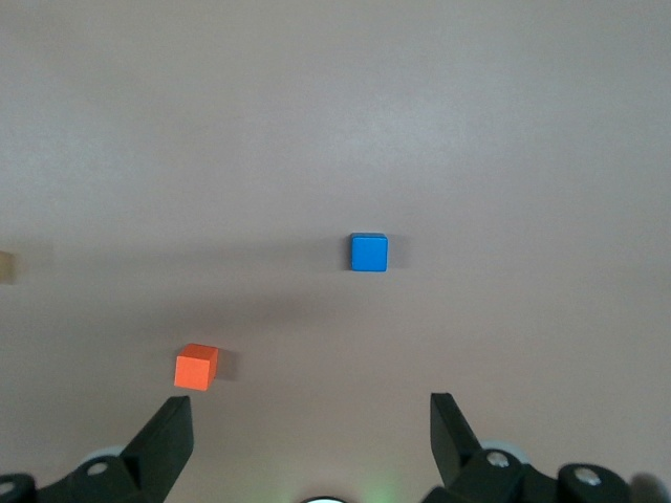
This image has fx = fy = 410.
**Where in the image can you see a blue block? Don't guess: give "null" if it isn't shown.**
(x=368, y=253)

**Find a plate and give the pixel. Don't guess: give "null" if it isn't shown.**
null

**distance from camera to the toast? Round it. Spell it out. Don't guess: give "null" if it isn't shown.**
null

**Find the orange-red cube and give the pixel. Don't guess: give "null" if it isn't shown.**
(x=196, y=366)

